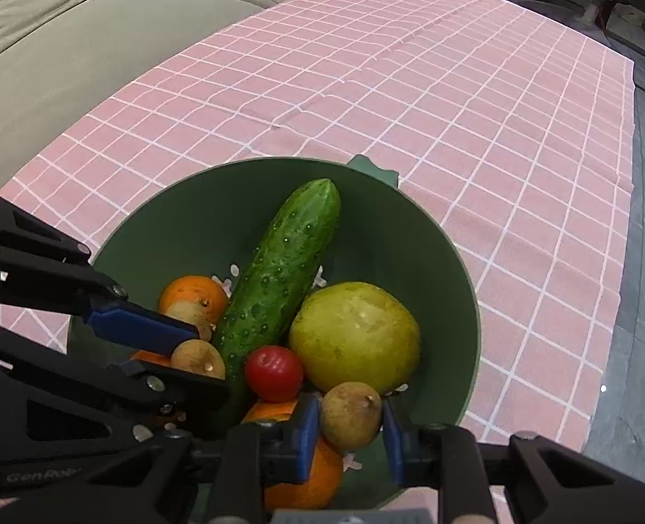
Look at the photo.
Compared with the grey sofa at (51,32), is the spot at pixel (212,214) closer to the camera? yes
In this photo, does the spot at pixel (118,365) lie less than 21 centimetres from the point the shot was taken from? yes
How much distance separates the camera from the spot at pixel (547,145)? roughly 39.0 centimetres
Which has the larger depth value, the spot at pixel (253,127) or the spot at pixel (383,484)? the spot at pixel (253,127)
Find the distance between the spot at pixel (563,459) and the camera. roughly 6.9 centimetres
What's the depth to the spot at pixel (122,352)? roughly 19.8 centimetres
